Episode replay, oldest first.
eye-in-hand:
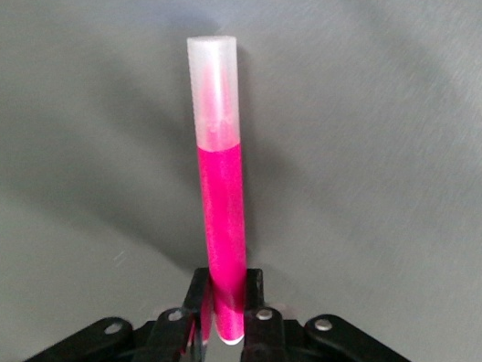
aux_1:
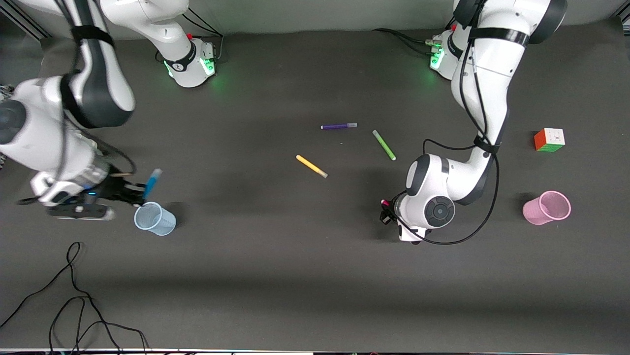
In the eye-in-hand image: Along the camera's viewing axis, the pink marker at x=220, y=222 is 13.0 cm out.
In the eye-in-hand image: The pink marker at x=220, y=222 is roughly 1.5 cm across.
